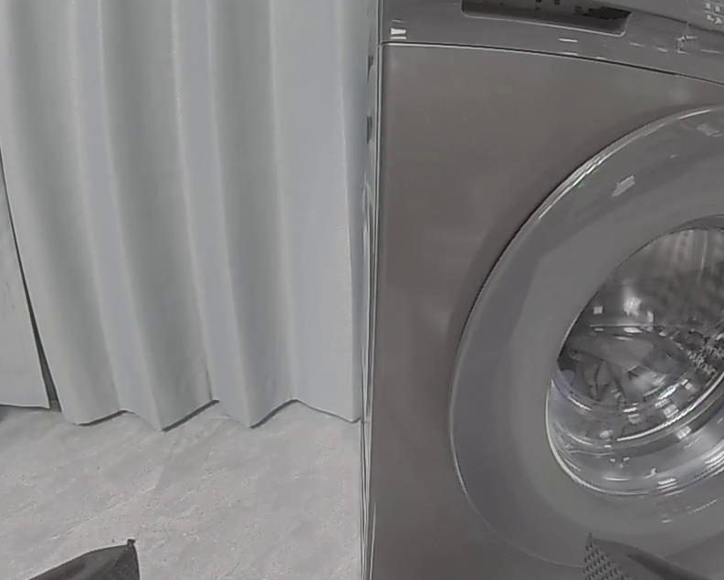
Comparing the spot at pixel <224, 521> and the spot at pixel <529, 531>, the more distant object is the spot at pixel <224, 521>.
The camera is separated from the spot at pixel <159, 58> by 78.3 centimetres.
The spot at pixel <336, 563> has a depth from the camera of 70.4 centimetres.
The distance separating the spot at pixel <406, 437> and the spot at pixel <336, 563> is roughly 43.9 centimetres.
